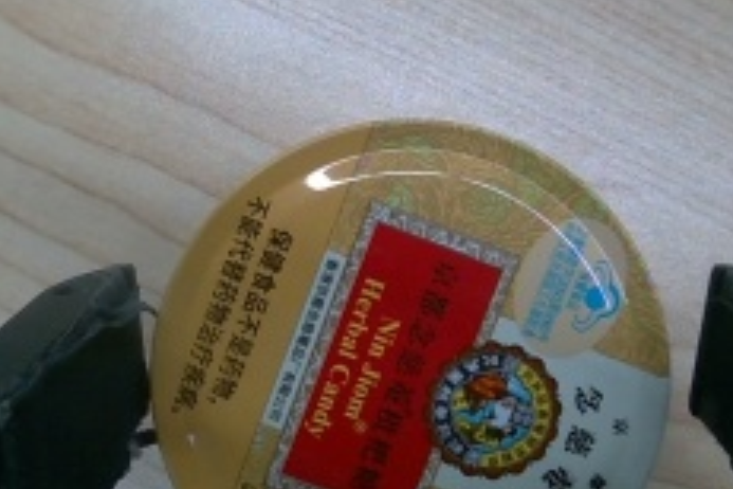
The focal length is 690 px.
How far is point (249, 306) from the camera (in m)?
0.089
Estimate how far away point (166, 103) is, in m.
0.111
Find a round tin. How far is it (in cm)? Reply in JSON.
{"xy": [414, 341], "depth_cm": 9.0}
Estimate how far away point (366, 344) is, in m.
0.090
